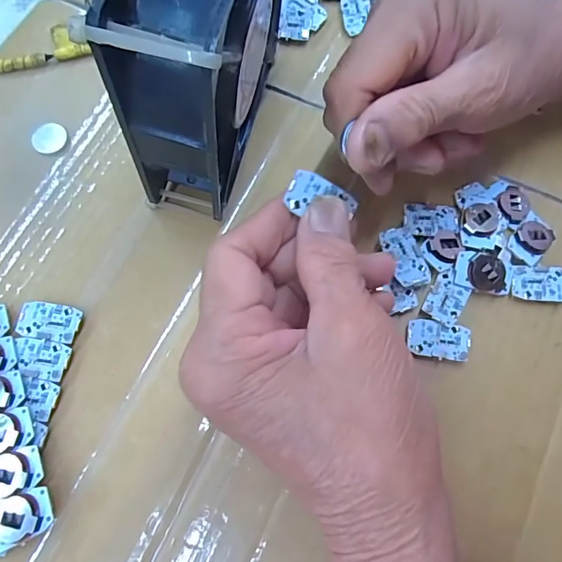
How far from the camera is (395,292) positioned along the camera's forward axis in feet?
0.74

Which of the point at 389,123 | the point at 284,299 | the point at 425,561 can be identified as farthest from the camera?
the point at 284,299

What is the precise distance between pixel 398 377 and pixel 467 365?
0.316 ft

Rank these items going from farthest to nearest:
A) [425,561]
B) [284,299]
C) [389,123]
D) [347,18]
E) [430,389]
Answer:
[347,18], [430,389], [284,299], [389,123], [425,561]

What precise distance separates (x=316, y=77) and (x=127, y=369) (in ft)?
0.65

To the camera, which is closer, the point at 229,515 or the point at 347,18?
the point at 229,515

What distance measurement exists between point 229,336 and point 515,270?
0.16 metres

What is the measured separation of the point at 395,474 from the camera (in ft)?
0.43

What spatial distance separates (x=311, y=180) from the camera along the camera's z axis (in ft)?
0.60

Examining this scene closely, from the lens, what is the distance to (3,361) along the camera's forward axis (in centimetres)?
21.2

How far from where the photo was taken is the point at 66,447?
20.7cm

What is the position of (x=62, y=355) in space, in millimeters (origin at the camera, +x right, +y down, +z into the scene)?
(-105, 36, 216)

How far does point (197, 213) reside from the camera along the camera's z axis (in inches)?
9.63

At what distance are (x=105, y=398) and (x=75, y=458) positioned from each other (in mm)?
28

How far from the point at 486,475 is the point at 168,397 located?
0.496 feet

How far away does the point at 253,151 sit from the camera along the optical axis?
0.845 feet

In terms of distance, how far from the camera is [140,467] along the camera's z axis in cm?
20.6

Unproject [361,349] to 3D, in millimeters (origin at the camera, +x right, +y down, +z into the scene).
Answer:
(24, 21, 137)

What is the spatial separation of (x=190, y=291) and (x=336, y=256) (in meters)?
0.10

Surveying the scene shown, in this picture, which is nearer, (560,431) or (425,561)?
(425,561)

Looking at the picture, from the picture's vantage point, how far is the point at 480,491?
8.02 inches

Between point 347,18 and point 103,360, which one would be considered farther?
point 347,18

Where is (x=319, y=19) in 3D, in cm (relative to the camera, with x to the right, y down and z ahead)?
(2.4, -16.2, 28.0)
